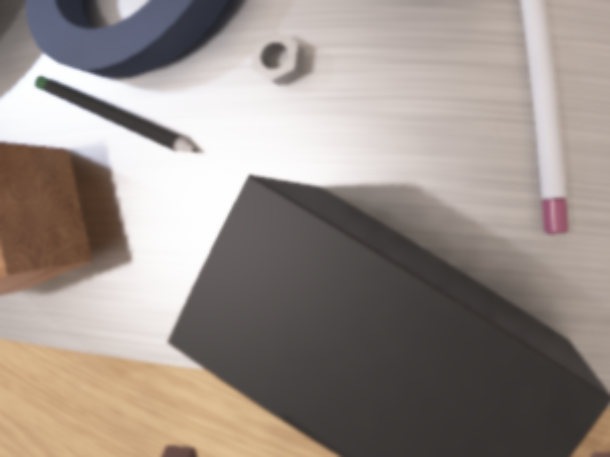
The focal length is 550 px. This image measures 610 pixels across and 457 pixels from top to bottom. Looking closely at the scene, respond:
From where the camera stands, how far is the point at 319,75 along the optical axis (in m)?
0.23

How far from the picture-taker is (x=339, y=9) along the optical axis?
0.734ft

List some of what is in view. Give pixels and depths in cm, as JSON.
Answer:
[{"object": "nut", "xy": [270, 49], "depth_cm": 22.8}, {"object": "cube", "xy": [1, 222], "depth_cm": 21.0}, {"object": "box", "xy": [387, 355], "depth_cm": 14.4}, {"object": "pen", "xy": [542, 79], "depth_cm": 19.0}]

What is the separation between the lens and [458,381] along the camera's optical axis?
0.455 feet

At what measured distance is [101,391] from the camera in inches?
10.59

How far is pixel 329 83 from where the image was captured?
0.23 metres

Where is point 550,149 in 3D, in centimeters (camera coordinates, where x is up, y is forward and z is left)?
(3.2, 19.0, -9.1)

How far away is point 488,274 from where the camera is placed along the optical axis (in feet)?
0.68

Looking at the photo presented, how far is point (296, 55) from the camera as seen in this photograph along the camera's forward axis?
0.721ft

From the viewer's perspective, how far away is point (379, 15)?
219 millimetres
